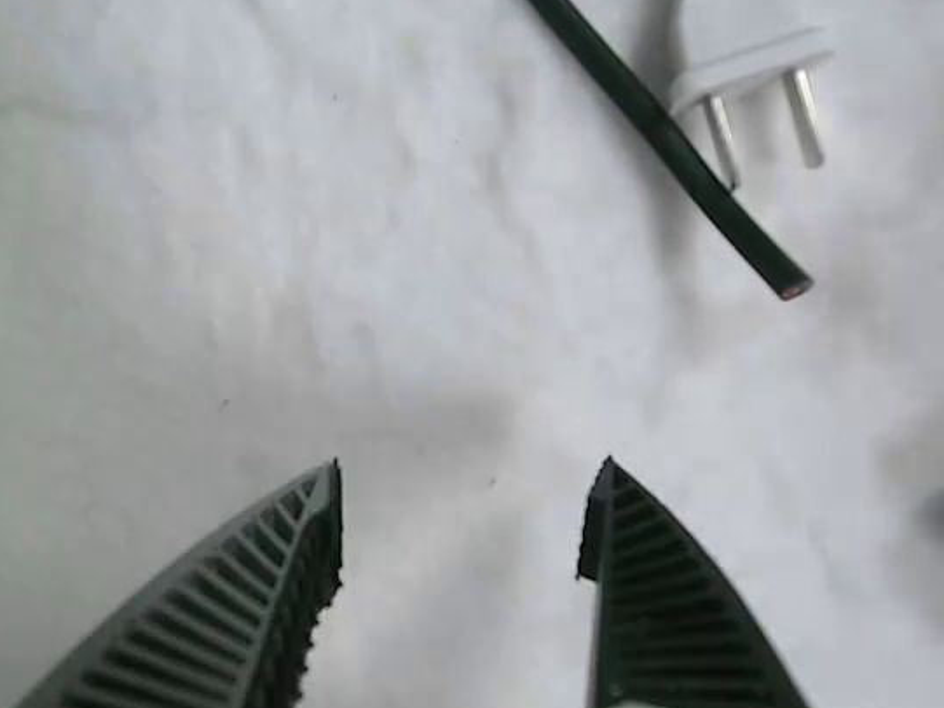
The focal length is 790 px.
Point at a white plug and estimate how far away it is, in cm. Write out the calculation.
Position in the image: (740, 34)
Endpoints: (678, 56), (825, 59)
Apparent span = sqrt((825 - 678)**2 + (59 - 56)**2) = 147 px
Physical span ~ 2.2 cm
Depth = focal length * physical span / apparent span = 790 * 2.2 / 147 = 11.8 cm
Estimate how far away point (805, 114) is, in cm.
12.4
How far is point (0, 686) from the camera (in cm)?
16.7
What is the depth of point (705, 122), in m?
0.129
